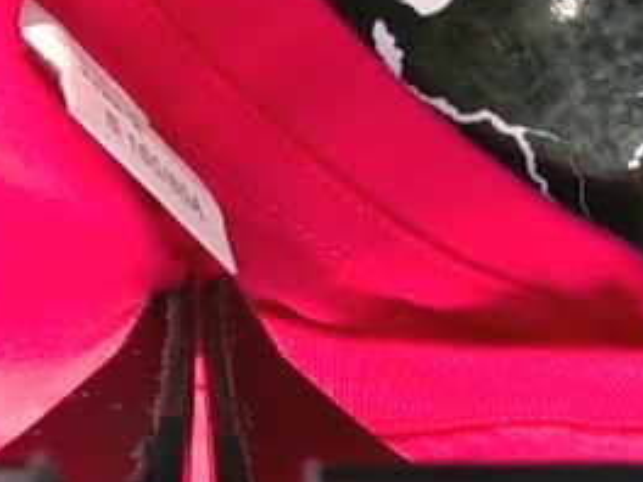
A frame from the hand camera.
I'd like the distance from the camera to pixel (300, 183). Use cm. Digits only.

13

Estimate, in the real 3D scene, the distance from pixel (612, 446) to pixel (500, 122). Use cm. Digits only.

6

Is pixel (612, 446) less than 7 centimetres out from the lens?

no

